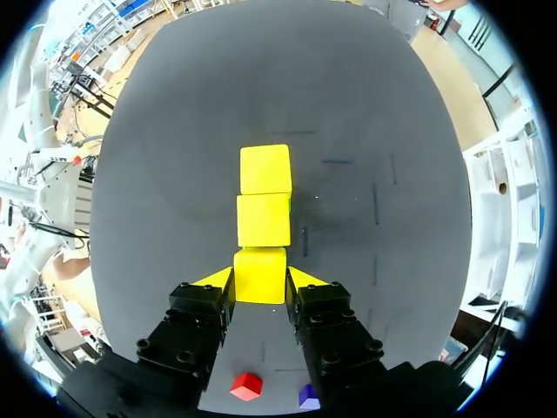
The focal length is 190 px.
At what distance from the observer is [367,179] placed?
0.184m

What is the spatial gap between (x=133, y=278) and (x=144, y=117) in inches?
10.17

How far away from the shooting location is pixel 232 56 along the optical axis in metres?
0.231

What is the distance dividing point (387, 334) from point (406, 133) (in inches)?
10.63

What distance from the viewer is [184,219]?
203mm

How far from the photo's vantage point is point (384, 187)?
18.1 cm

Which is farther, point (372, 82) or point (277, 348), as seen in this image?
point (372, 82)

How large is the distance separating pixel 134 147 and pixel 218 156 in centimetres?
16.1

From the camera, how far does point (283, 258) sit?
0.307 ft

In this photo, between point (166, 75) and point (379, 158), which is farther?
point (166, 75)

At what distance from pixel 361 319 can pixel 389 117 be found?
261 millimetres

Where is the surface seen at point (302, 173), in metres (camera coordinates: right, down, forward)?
(0.038, -0.032, 0.194)

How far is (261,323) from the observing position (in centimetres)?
17.8

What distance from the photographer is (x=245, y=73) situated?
0.221 meters

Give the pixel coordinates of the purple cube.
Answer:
[308, 397]

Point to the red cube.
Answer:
(246, 385)

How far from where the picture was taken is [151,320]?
192mm

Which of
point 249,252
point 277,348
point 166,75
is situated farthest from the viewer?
point 166,75

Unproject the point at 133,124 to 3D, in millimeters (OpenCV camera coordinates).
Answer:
(-235, -139, 238)
